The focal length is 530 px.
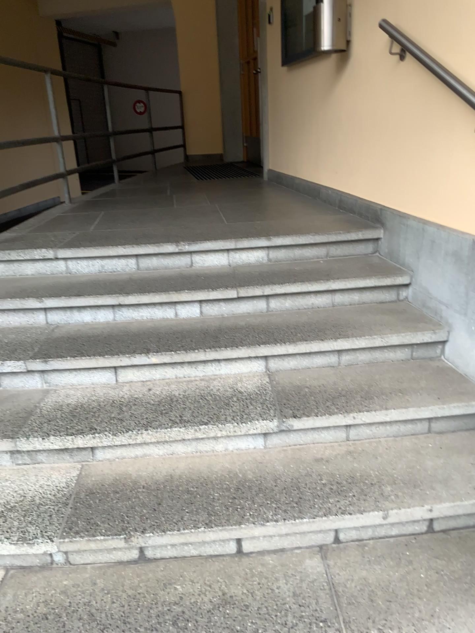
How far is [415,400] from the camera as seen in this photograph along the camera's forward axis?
1.92 meters

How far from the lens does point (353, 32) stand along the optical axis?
2781mm

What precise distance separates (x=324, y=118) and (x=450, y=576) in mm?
2746

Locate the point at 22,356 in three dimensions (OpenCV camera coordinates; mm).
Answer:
(-865, 188, 2121)

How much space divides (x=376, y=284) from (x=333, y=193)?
48.7 inches

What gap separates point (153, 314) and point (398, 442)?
45.9 inches

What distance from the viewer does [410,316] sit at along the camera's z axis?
2262 mm

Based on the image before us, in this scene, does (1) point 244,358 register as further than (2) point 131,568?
Yes

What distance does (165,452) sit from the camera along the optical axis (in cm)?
188

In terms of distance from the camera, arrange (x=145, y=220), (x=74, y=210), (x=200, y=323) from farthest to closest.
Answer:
1. (x=74, y=210)
2. (x=145, y=220)
3. (x=200, y=323)

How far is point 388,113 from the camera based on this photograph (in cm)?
251

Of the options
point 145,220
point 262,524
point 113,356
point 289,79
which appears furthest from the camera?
point 289,79

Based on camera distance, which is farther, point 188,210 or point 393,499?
point 188,210

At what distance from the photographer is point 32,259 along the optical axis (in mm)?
2627

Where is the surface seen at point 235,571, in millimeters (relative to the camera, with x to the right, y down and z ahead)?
(-4, 790, 1585)

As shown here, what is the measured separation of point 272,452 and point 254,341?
1.59 feet

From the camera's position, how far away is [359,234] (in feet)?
8.79

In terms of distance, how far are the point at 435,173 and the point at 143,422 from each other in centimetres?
153

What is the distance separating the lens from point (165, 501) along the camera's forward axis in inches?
65.3

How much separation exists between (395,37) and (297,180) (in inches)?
70.1

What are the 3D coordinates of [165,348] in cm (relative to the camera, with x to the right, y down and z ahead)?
(-29, 16, 213)

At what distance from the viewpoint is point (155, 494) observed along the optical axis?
1.69 m

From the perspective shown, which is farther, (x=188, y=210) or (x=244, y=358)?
(x=188, y=210)
